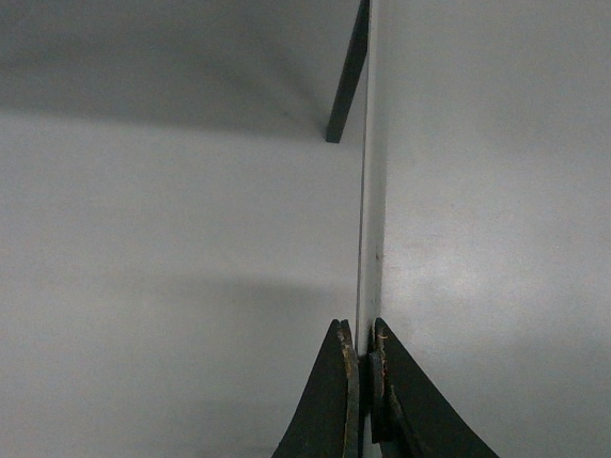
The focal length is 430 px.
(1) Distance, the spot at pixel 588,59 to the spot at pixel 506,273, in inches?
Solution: about 3.6 in
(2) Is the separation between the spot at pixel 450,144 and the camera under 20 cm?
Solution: yes
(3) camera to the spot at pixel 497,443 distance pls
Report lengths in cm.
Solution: about 9.7 cm
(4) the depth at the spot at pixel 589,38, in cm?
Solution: about 15.3 cm
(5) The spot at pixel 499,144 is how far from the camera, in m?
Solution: about 0.124 m
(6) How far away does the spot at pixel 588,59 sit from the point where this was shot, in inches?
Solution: about 5.8 in
